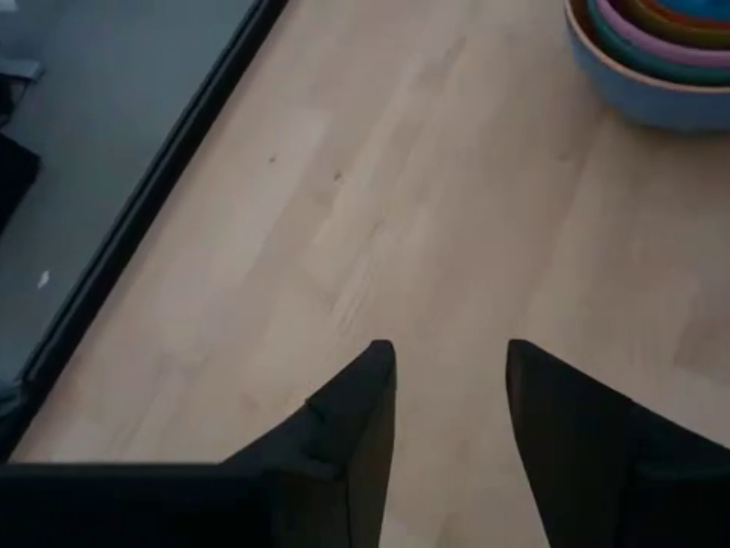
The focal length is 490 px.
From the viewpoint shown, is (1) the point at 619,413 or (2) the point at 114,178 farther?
(2) the point at 114,178

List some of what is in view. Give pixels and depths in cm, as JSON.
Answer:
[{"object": "nested bowls", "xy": [726, 40], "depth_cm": 23.5}]

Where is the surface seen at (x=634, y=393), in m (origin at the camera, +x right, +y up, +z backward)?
(0.155, -0.069, -0.269)

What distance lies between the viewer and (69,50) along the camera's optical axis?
83.92 inches

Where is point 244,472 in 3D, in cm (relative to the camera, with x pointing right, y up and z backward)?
(-0.9, -1.4, -3.6)

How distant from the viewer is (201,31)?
6.131 ft

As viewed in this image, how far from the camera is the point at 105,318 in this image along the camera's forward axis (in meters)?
0.448

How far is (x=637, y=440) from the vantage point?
0.060 m

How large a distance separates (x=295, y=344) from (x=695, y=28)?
0.312 meters

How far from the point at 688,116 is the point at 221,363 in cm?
35.7

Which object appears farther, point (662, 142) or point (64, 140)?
point (64, 140)

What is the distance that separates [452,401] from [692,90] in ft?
0.740

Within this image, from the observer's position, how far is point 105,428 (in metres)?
0.403

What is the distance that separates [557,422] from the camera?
0.249 ft

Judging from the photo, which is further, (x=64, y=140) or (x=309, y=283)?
(x=64, y=140)

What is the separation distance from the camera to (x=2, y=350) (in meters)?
1.597

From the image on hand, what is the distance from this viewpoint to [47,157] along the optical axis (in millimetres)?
1901

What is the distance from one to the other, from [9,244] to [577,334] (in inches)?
78.94
